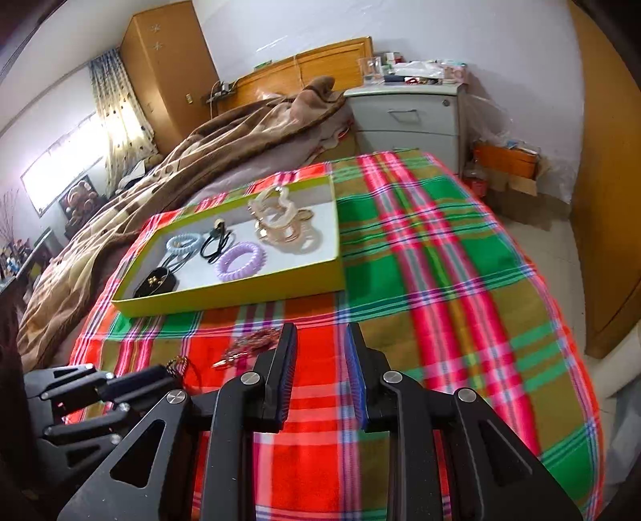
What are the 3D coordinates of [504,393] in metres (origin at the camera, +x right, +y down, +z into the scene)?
(0.111, 0.074, 0.102)

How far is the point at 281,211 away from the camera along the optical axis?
0.787 feet

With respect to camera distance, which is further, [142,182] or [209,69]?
[209,69]

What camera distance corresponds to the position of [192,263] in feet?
0.897

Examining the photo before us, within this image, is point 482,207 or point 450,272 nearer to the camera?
point 450,272

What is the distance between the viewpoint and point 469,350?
12.9cm

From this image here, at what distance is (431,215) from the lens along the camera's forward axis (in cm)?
22.3

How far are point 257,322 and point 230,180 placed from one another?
20.18 inches

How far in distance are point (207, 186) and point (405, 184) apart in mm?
500

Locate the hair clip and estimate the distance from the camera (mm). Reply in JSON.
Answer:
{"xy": [250, 344], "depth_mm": 174}

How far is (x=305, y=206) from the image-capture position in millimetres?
295

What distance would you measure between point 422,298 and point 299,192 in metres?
0.192

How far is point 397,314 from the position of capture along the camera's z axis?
0.163m

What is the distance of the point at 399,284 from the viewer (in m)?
0.180

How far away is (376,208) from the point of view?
259 millimetres

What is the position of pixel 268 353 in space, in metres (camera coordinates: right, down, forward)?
(-0.020, 0.034, 0.094)

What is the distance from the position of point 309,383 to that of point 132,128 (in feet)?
9.267

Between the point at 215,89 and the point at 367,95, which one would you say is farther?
the point at 215,89
